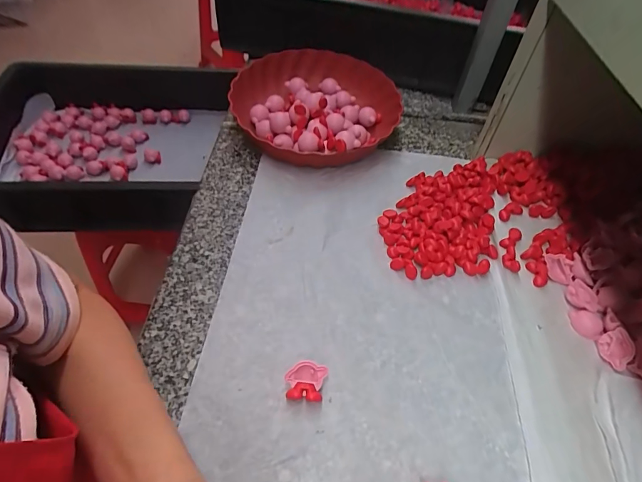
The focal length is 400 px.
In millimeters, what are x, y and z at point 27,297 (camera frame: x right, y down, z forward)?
(-184, 36, 250)

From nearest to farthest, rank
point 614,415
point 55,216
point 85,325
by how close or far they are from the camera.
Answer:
point 85,325
point 614,415
point 55,216

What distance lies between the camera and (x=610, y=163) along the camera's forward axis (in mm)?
484

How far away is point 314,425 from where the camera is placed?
0.345m

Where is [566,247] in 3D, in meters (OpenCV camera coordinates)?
(0.286, 0.008, 0.465)

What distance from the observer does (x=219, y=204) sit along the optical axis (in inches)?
19.69

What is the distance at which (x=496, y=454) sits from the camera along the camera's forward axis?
0.342 m

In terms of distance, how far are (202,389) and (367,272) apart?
0.676 ft

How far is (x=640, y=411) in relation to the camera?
35.3 centimetres

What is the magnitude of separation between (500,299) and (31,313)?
0.420 m

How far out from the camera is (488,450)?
1.128ft

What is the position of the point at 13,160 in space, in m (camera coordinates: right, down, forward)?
(-0.649, -0.169, 0.839)

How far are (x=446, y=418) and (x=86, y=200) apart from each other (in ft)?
2.169

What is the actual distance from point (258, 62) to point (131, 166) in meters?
0.417

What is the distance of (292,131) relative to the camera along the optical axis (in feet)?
1.796

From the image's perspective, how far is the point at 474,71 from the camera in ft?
2.002

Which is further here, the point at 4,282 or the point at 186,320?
the point at 186,320

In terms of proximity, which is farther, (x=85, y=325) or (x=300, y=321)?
(x=300, y=321)

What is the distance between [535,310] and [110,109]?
3.288ft

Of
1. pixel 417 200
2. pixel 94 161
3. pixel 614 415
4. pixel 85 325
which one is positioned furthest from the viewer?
pixel 94 161

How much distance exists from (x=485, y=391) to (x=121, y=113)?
3.195ft

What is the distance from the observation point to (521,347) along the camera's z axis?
0.397 metres

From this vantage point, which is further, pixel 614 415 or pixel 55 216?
pixel 55 216
